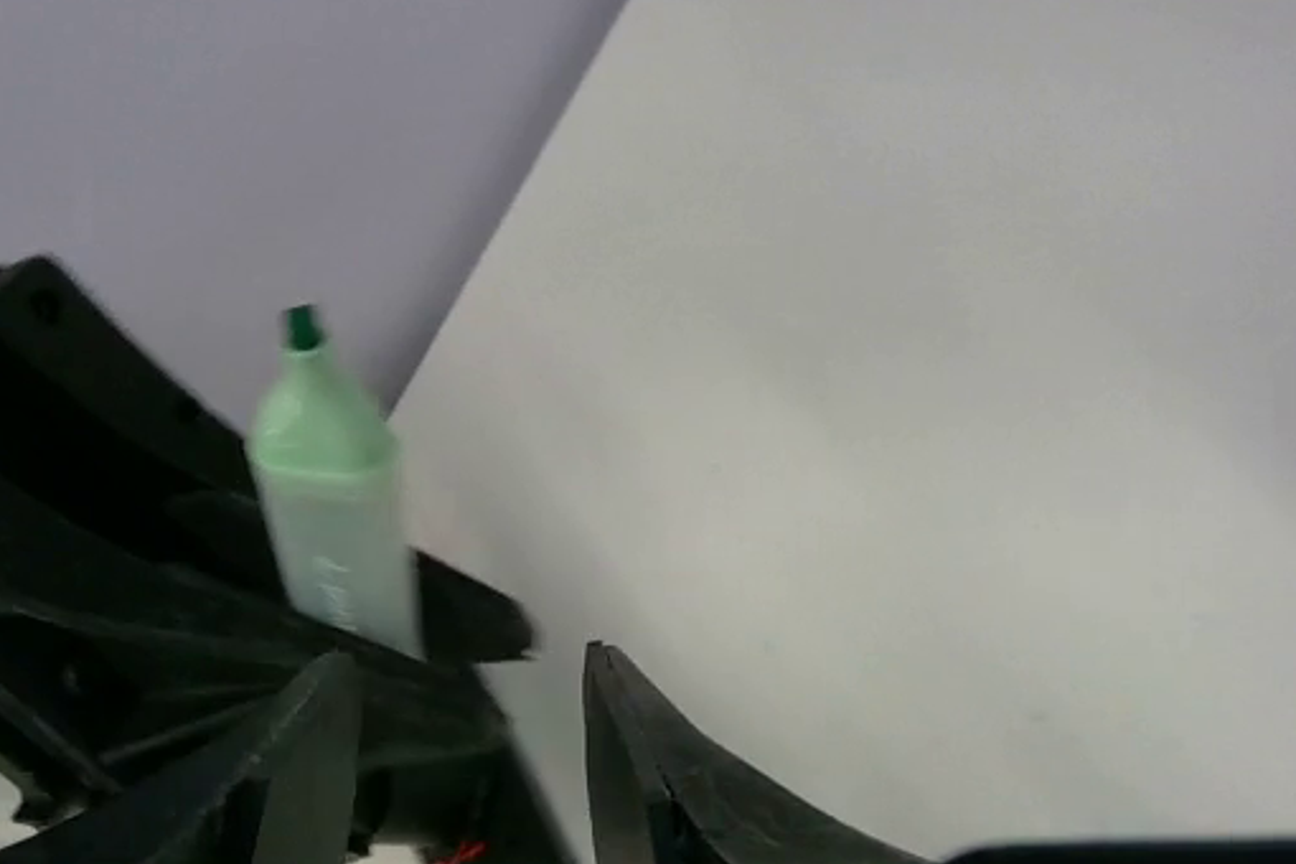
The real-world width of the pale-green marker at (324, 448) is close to 22 mm.
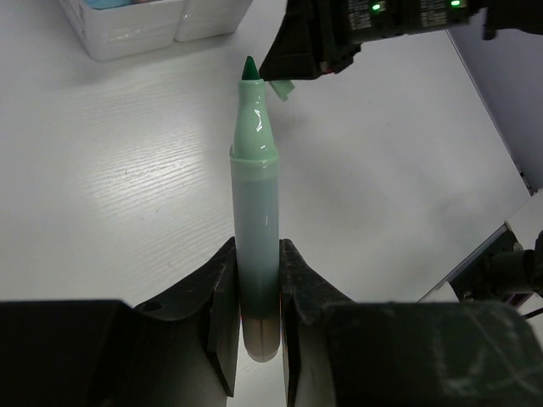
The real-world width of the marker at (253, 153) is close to 14 mm.
